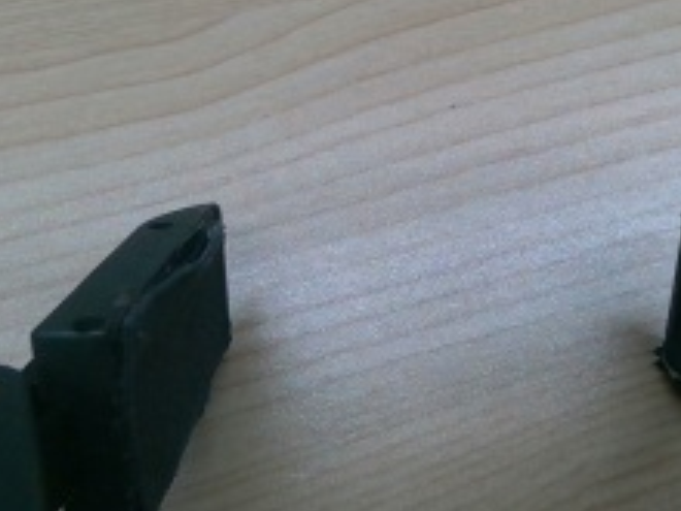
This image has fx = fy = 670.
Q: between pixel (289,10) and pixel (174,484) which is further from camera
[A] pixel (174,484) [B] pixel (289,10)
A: [B]
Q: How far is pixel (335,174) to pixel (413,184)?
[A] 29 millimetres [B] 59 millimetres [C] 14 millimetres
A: [C]
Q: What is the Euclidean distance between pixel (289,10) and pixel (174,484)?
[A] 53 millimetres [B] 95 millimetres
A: [B]
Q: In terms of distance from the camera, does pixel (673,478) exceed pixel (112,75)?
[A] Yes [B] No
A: [B]
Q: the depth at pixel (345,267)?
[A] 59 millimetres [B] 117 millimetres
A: [B]
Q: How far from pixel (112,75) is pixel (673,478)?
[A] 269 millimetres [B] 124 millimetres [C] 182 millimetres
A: [B]
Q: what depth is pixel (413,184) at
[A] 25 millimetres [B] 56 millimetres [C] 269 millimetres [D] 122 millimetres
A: [D]
